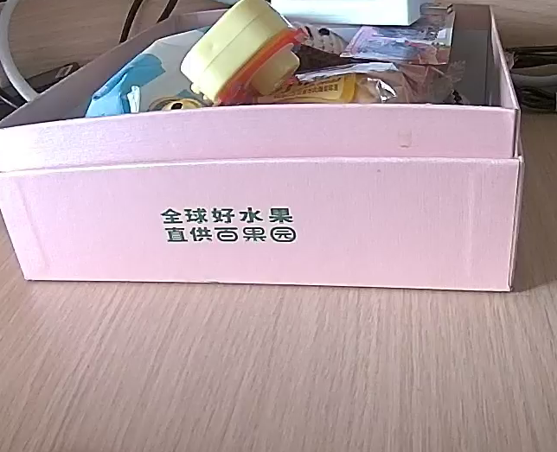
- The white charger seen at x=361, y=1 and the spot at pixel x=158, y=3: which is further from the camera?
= spot at pixel x=158, y=3
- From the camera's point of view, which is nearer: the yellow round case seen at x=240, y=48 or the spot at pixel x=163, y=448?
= spot at pixel x=163, y=448
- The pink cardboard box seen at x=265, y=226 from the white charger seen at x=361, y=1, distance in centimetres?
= 13.5
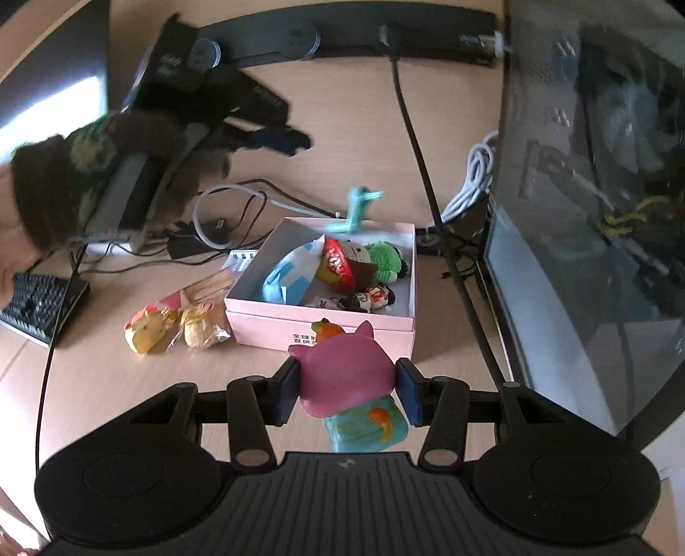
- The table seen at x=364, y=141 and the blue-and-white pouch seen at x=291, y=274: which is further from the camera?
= table
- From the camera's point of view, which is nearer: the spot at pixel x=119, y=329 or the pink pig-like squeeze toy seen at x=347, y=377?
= pink pig-like squeeze toy seen at x=347, y=377
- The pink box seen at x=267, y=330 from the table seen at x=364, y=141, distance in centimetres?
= 29.6
